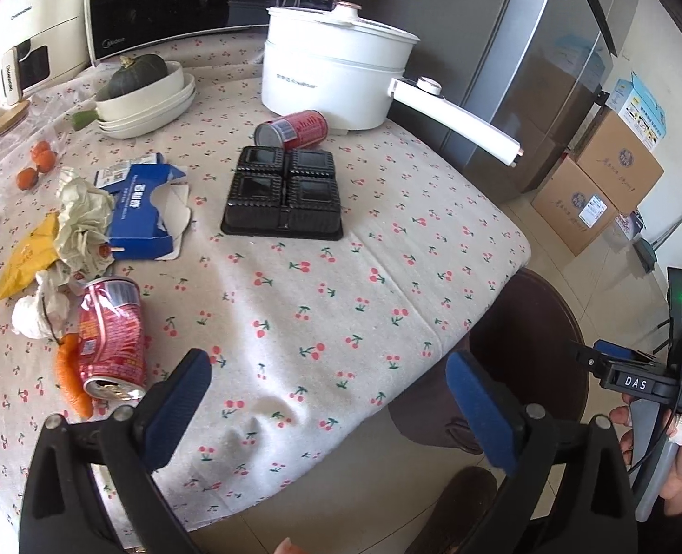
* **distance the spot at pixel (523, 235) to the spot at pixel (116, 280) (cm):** 48.1
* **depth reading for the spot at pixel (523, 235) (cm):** 36.0
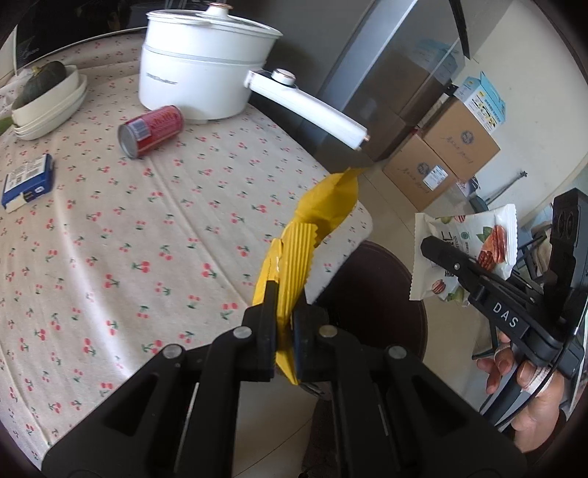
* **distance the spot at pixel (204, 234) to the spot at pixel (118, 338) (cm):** 13.6
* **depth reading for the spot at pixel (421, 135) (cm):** 91.7
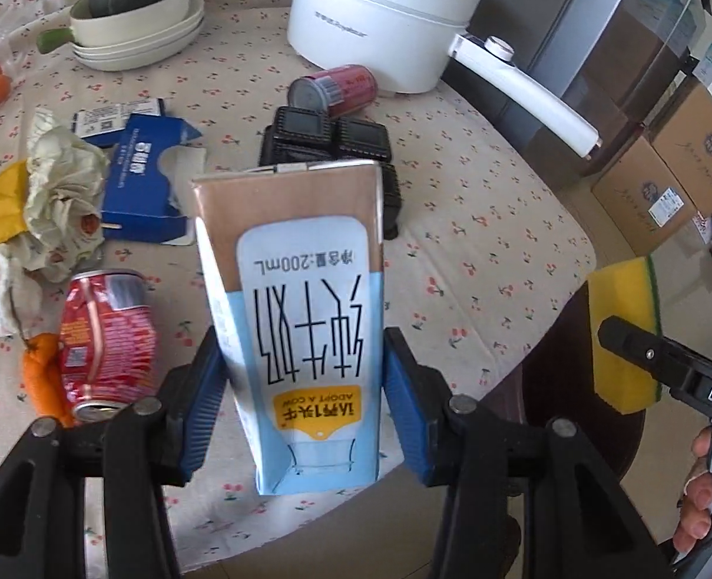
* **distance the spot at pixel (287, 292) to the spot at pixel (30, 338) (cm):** 21.1
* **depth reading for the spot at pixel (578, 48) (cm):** 36.1
